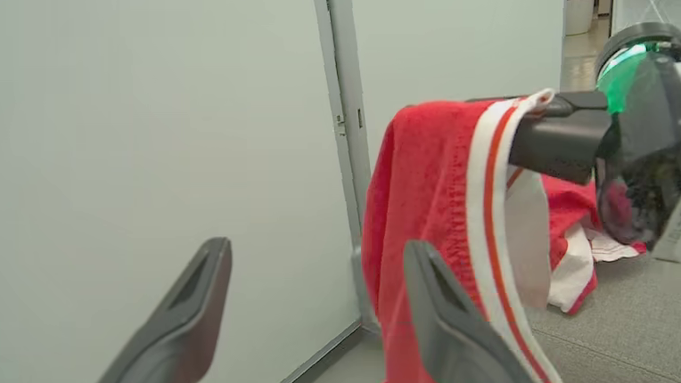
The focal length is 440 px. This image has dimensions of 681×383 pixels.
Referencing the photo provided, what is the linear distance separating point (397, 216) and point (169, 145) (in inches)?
16.92

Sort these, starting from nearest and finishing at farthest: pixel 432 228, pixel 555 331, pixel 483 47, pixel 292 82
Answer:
pixel 432 228
pixel 555 331
pixel 292 82
pixel 483 47

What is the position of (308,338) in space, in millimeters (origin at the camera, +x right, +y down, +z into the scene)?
(-57, 279, 804)

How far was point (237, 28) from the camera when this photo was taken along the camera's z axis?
60.8cm

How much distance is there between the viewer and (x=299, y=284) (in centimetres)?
76.7

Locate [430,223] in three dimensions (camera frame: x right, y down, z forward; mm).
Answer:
(39, 13, 189)

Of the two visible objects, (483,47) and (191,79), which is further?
(483,47)

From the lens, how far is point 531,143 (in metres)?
0.181

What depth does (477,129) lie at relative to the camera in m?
0.178

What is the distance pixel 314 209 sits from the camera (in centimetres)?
77.0

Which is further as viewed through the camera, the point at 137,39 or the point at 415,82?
the point at 415,82

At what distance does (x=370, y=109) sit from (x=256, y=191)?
29.5cm

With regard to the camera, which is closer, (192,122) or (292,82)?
(192,122)

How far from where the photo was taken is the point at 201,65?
1.884ft

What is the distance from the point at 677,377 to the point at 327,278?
544 millimetres

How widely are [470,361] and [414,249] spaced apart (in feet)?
0.112

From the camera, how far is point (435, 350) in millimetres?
83

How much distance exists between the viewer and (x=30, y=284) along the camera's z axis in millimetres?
450

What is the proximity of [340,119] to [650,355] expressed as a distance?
21.97 inches

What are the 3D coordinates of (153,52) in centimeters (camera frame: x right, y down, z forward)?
(-22.5, -16.9, 52.1)

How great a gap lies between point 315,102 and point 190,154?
24.7cm

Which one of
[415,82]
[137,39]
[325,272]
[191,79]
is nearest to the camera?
[137,39]

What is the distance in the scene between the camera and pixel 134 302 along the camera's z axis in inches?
21.41
